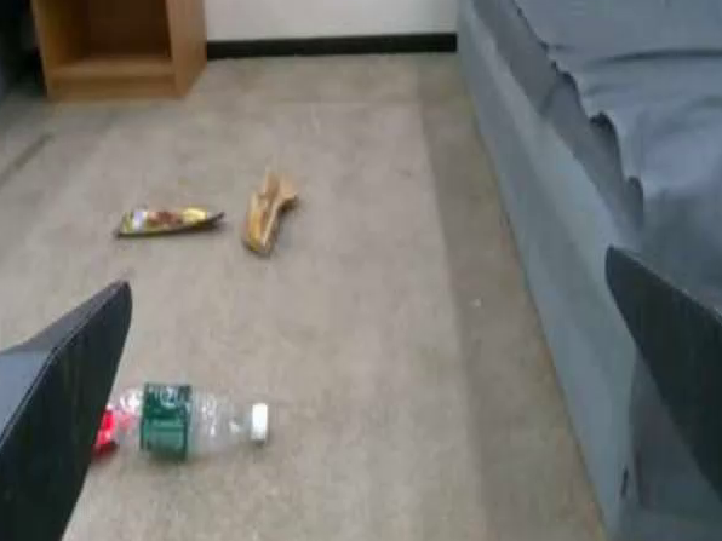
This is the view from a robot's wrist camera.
**I'd like the distance from the camera to the spot at pixel (446, 286). Answer in millimeters. No need to be exact.**
969mm

**Which is closer to where the photo was taken from, the spot at pixel (74, 64) or the spot at pixel (601, 59)?**
The spot at pixel (601, 59)

**For the log: distance between the spot at pixel (584, 435) and the spot at pixel (470, 183), in millimeters? No need to be exact.**
619mm

**Report the depth value at the spot at pixel (563, 465). Answer in millimeters. No need to be exact.**
705mm

**Estimate depth: the spot at pixel (584, 435). Answer in millimeters. No need to be exact.**
674mm

**is the spot at pixel (584, 179) more distant from the lens than the spot at pixel (470, 183)**
No

